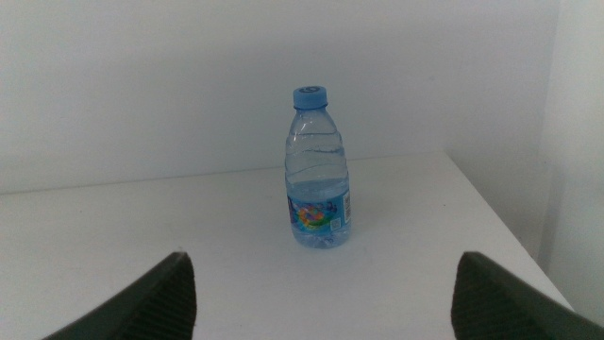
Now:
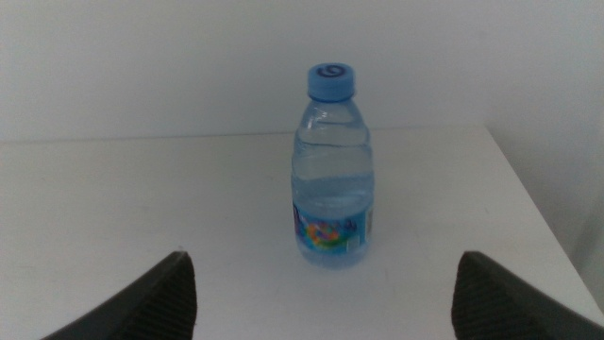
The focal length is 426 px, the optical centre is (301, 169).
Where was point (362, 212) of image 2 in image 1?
[340, 196]
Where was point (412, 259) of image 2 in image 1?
[385, 239]
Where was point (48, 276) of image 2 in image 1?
[89, 272]
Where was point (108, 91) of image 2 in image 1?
[132, 138]
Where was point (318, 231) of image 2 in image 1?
[307, 214]
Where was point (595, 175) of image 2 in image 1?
[542, 185]
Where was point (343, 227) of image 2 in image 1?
[326, 208]
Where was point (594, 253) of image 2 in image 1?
[553, 254]
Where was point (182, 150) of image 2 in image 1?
[193, 184]
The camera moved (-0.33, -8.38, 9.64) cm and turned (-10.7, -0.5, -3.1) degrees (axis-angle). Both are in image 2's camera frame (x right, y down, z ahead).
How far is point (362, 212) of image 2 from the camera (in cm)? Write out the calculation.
In image 1: (340, 196)
Lens distortion: small
Without the rotation = (340, 196) rotated by (10.7, 0.5, 3.1) degrees = (345, 118)
Disparity in y = 118 - 212 = -94 px
Pixels from centre = 118 - 169 = -51 px
Depth = (focal length * move down - pixels from centre * move ahead) / disparity = (426 * (-8.38) - (-51) * 9.64) / (-94) = (-3569.88 - (-491.64)) / (-94) = -3078.24 / (-94) = 32.7 cm
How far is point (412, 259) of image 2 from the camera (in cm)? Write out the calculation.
In image 1: (385, 239)
Lens distortion: small
Without the rotation = (385, 239) rotated by (10.7, 0.5, 3.1) degrees = (386, 163)
Disparity in y = 163 - 259 = -96 px
Pixels from centre = 163 - 169 = -6 px
Depth = (focal length * move down - pixels from centre * move ahead) / disparity = (426 * (-8.38) - (-6) * 9.64) / (-96) = (-3569.88 - (-57.84)) / (-96) = -3512.04 / (-96) = 36.6 cm
